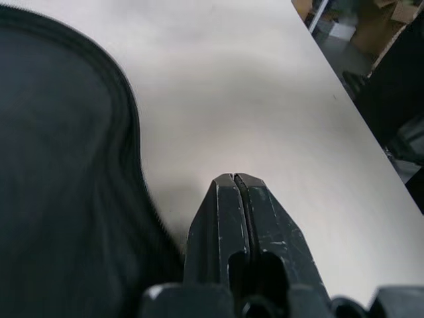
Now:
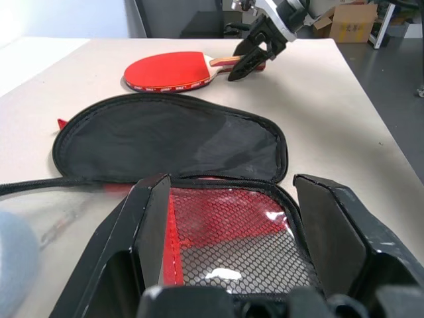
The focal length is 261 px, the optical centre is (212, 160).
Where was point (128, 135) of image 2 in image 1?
out of view
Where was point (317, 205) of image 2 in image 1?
on the gripper
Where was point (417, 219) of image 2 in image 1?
[384, 225]
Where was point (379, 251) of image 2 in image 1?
on the gripper
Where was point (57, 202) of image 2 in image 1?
out of view
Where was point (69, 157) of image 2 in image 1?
out of view
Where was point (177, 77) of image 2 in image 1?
out of view
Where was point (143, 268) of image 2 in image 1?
on the gripper
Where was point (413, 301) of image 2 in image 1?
on the gripper
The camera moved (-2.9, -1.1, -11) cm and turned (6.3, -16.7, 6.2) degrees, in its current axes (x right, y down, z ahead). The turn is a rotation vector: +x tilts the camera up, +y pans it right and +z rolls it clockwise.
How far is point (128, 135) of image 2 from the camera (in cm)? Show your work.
Match in image 1: out of view, so can't triangulate
Estimated depth: about 34.1 cm
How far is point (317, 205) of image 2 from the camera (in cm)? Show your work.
Match in image 1: it moves with the camera, so can't triangulate
Estimated depth: about 8.5 cm
